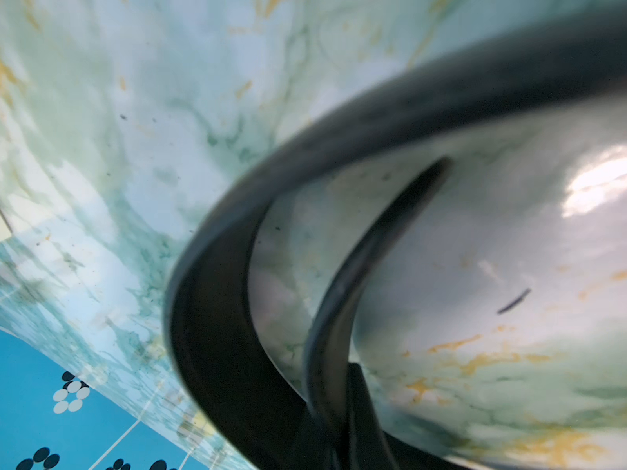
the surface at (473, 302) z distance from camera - 69 millimeters
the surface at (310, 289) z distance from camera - 95 millimeters
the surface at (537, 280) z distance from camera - 59 millimeters
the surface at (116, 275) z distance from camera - 161 millimeters
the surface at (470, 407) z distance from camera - 94 millimeters
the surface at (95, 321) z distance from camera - 232 millimeters
